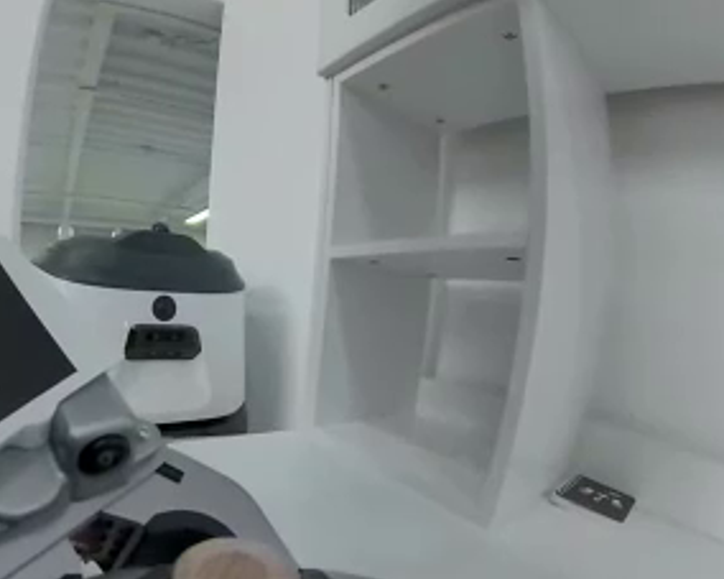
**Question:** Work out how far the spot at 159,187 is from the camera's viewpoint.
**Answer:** The depth is 455.0 centimeters.

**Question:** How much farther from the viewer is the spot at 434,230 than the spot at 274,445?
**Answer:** The gap is 22.9 centimeters.

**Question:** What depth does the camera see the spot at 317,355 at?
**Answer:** I'd estimate 51.1 centimeters.

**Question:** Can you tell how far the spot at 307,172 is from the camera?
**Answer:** Looks like 103.9 centimeters.

